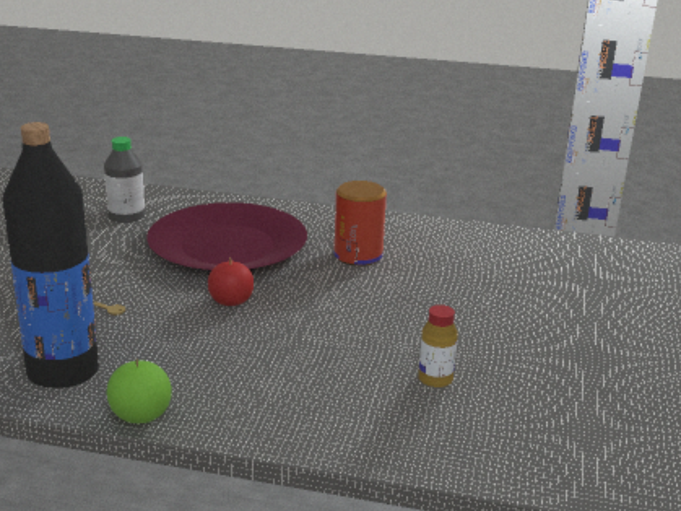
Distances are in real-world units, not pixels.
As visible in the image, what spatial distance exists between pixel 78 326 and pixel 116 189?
1.533ft

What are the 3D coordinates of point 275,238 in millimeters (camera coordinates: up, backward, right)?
(26, -1569, -102)

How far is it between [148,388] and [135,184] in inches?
22.66

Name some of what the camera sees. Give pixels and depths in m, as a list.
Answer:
- can (360, 222): 1.469 m
- bottle (51, 266): 1.116 m

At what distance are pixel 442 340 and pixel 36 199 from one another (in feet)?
1.610

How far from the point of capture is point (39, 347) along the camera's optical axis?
1.163 m

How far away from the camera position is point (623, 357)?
4.258 ft

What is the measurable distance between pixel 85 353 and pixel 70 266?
0.121 meters

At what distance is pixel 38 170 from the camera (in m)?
1.086

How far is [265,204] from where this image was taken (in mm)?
1702

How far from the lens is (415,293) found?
1.433 metres

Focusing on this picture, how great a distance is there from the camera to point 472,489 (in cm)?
104.9

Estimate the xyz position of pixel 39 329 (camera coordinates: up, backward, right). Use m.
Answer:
(-0.086, -1.151, -0.349)

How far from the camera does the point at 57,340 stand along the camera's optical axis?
1.158m

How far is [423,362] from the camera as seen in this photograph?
3.986 feet
